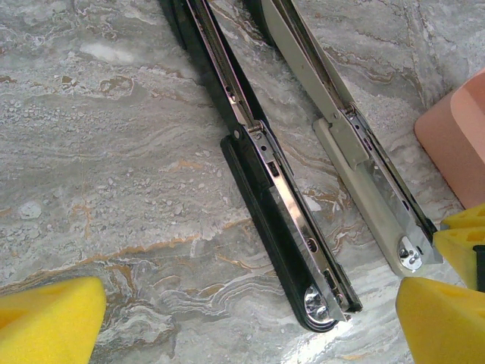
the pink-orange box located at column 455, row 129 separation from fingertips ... 25 centimeters
